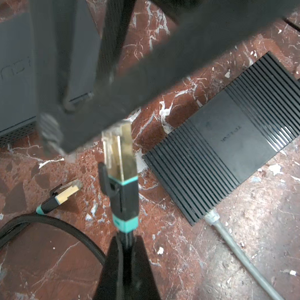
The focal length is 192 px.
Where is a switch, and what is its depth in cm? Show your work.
Position in the image: (235, 136)
Edge pixels: (166, 191), (297, 81)
Apparent span = sqrt((297 - 166)^2 + (191 - 81)^2) = 171 px
Actual span: about 13.9 cm
Distance from the camera = focal length * actual span / apparent span = 192 * 13.9 / 171 = 15.6 cm
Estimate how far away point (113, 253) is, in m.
0.079
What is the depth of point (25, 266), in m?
0.183
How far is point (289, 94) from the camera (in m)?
0.159
